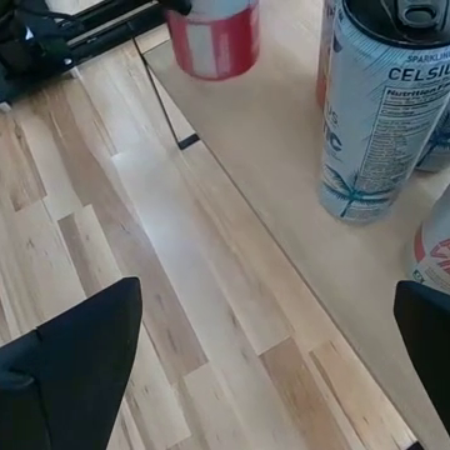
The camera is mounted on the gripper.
Operator: Which side of the frame, right or left, would you cut away to lose the silver can located at (405, 41) while keeping the red can located at (214, 33)?
A. right B. left
Robot: A. right
Operator: If the photo were mistakenly rotated 180 degrees and then flipped left-to-right, which side of centre would the silver can located at (405, 41) be on, left or right?
A. right B. left
Robot: A. right
